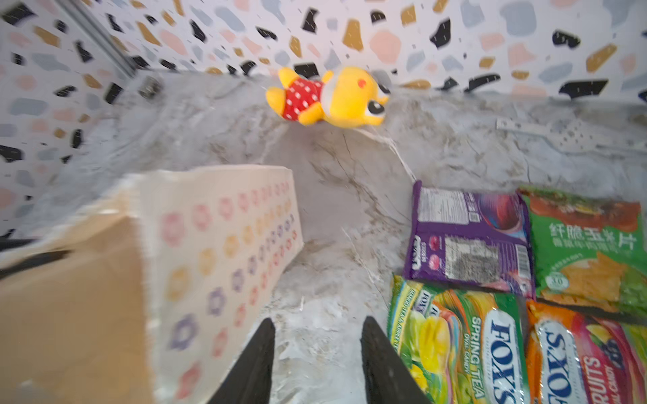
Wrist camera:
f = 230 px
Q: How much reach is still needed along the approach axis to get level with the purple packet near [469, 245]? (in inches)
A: 6.7 in
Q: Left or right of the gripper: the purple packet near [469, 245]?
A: right
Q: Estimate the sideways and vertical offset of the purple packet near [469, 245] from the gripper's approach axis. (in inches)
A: right: 7.7 in, down: 3.6 in
